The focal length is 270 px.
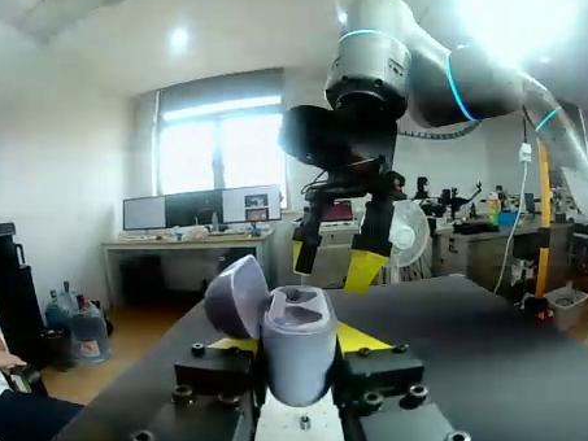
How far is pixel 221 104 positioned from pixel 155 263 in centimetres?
203.3

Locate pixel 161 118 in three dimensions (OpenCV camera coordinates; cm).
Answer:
(-168.8, -129.4, 301.8)

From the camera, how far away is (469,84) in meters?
0.246

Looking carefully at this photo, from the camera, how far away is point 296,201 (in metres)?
2.880

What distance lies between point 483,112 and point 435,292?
0.428m

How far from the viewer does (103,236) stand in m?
2.396

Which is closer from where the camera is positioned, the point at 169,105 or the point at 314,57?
the point at 314,57

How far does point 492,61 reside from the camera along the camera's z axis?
0.216 m

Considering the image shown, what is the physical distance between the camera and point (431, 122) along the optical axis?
32.3cm

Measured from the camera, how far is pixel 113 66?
2.085 metres

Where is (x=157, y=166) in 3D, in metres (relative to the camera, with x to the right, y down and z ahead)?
(-1.697, -0.669, 3.059)

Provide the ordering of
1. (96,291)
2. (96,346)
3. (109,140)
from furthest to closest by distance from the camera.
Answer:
(109,140) → (96,291) → (96,346)

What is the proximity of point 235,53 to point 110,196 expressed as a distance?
204.6 centimetres

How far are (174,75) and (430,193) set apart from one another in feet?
10.238

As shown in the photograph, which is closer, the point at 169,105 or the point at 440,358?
the point at 440,358

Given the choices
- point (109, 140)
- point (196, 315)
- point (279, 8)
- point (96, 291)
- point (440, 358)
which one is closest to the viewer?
point (440, 358)

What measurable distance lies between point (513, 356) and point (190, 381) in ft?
1.293

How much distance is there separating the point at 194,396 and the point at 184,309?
277.4cm

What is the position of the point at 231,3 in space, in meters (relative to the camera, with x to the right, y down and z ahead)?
(-0.508, -1.745, 1.639)

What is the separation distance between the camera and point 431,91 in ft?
0.928

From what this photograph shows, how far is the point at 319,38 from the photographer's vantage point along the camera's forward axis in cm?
223.6

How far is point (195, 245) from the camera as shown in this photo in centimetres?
215.0

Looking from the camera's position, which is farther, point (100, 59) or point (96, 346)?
point (100, 59)
